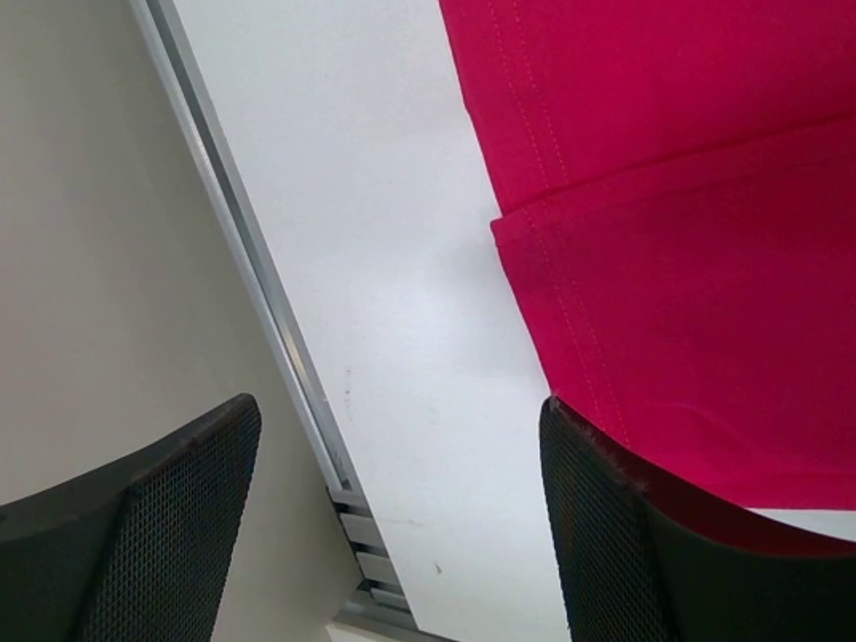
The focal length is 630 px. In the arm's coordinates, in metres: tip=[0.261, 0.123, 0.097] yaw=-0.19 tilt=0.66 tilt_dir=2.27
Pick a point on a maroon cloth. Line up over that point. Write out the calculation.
Maroon cloth: pixel (701, 117)
Going straight down, the gripper lands at: (529, 286)
Offset right in the image ≈ 0.044 m
Offset up in the image ≈ 0.058 m
Image right, in the arm's axes = (cos(yaw), sin(yaw)) = (cos(-0.19), sin(-0.19)) = (0.982, -0.189)
Image up, in the arm's axes = (-sin(yaw), cos(yaw)) = (0.189, 0.982)
Move = offset right × image right + offset up × image up = 0.044 × (0.982, -0.189) + 0.058 × (0.189, 0.982) = (0.054, 0.049) m
Goal = tip + move = (0.261, 0.123) + (0.054, 0.049) = (0.315, 0.172) m
Distance to move = √(0.054² + 0.049²) = 0.073 m
Lined up before moving (within 0.02 m)? 0.073 ≥ 0.02, so no
